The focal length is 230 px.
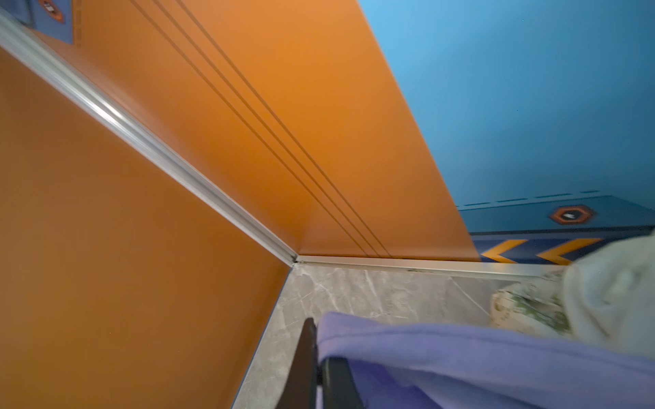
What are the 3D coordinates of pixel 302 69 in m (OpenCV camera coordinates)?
(-0.024, -0.165, 0.313)

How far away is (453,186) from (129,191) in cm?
72.9

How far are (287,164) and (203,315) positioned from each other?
1.640 feet

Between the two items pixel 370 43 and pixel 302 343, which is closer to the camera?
pixel 302 343

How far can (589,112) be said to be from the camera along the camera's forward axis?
23.3cm

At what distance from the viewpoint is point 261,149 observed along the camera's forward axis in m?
0.480

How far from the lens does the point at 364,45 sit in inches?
10.38

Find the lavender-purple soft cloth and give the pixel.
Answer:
(478, 353)

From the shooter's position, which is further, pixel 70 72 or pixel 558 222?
pixel 70 72

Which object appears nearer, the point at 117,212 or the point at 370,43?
the point at 370,43

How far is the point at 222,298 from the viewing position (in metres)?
0.705

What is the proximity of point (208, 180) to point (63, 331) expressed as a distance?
425 mm

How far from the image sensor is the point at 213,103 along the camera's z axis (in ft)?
1.397

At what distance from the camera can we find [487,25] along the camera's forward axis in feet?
0.700

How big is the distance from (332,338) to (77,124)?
750mm

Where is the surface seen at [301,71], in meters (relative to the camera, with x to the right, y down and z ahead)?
(-0.026, -0.164, 0.316)

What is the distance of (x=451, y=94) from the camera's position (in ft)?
0.880

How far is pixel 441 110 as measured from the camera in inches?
11.25
